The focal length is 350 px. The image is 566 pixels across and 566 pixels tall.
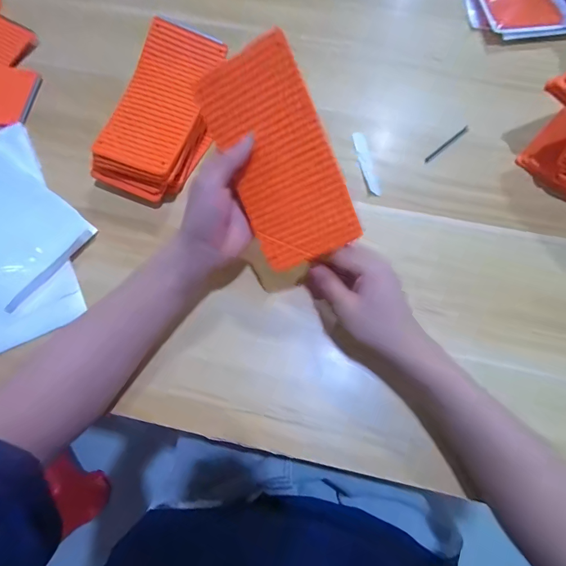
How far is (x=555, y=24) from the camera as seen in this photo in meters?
0.526

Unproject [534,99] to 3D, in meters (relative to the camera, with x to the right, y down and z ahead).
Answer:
(0.384, -0.280, 0.528)

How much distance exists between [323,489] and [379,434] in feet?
0.395

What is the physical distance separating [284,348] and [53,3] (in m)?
0.905

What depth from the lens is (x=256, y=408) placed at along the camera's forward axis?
39.4 cm

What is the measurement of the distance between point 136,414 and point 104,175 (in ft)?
0.964

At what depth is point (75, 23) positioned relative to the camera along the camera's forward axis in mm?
763

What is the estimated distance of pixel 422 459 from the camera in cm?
35.7

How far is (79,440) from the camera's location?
35.29 inches

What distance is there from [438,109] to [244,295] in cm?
45.6

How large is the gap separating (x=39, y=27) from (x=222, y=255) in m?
0.818

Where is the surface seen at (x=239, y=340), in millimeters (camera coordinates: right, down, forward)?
(-50, 67, 404)

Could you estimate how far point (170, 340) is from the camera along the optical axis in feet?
1.260

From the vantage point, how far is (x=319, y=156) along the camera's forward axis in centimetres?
32.1

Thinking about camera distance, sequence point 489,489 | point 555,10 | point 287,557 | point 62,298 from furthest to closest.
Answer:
1. point 555,10
2. point 62,298
3. point 287,557
4. point 489,489

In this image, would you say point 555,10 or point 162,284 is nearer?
point 162,284

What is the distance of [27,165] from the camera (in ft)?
1.454

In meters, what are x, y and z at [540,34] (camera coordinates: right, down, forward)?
(0.392, -0.379, 0.527)

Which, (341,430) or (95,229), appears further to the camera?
(95,229)

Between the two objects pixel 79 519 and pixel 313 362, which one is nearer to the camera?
pixel 313 362

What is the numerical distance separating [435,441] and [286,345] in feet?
0.610

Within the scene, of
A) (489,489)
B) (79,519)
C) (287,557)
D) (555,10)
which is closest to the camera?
(489,489)

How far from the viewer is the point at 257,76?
312 mm
